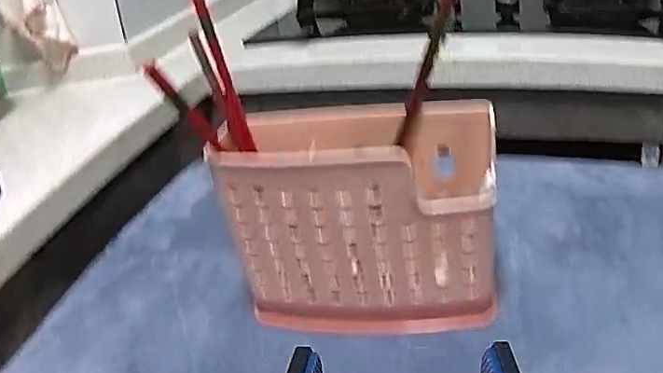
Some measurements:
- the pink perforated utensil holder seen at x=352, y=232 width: 0.18 m.
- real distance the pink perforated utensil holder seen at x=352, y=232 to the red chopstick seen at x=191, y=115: 0.13 m.
